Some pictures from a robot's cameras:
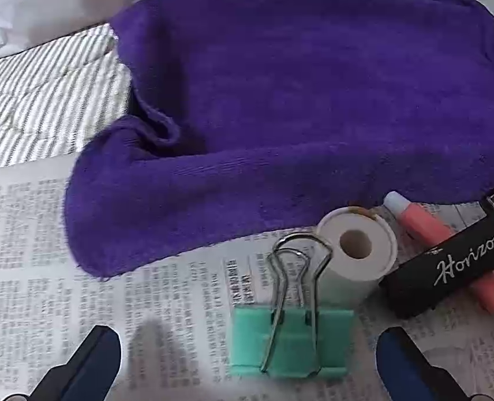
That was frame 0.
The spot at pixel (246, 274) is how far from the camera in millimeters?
142

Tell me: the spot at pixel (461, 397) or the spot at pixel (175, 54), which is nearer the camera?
spot at pixel (461, 397)

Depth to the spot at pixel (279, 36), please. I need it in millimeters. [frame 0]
258

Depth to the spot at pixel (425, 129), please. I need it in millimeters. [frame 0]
194

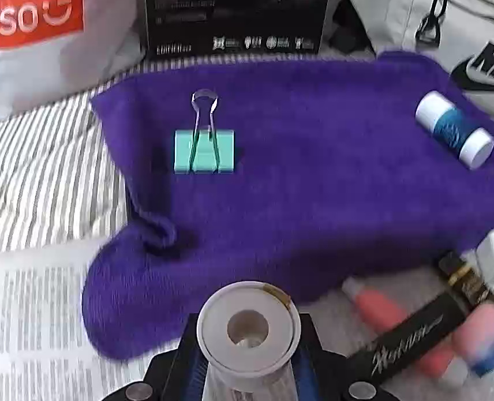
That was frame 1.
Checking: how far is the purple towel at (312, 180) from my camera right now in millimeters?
246

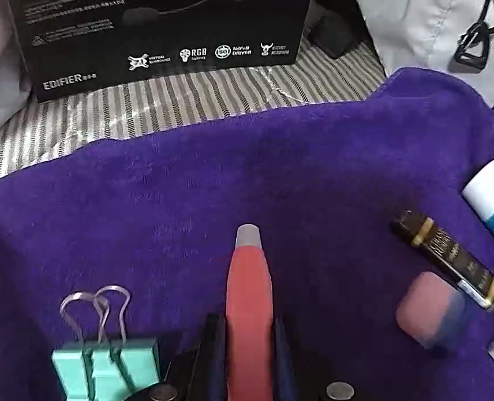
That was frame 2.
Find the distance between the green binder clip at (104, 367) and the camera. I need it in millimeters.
115

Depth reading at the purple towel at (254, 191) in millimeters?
189

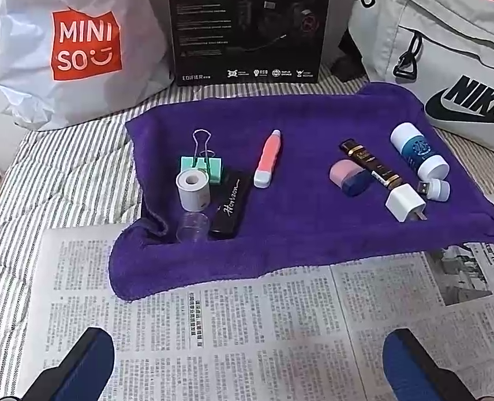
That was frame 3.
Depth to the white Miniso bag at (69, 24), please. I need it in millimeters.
332

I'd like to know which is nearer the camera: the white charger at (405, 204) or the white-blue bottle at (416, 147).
white charger

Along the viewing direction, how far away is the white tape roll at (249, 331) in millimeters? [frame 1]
104

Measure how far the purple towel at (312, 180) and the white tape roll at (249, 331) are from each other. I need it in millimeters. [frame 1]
159

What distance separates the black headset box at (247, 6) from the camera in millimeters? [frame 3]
414

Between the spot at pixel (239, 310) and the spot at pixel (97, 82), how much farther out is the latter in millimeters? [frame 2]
117

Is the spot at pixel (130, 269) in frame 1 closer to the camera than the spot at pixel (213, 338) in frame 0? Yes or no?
No.

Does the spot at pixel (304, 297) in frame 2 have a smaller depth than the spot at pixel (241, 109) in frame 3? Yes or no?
Yes.

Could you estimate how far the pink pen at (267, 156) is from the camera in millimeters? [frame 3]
368

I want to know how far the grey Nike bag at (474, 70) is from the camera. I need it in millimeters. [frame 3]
368

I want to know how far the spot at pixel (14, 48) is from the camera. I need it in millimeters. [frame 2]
193

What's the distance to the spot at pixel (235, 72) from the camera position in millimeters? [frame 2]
266

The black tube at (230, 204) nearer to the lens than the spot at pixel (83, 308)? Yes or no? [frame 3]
No.

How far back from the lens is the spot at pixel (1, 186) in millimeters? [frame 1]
240

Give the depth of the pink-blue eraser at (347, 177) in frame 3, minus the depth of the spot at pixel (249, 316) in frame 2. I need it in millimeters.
225

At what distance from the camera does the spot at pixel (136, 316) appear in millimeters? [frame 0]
129

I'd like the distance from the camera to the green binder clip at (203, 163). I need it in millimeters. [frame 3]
352

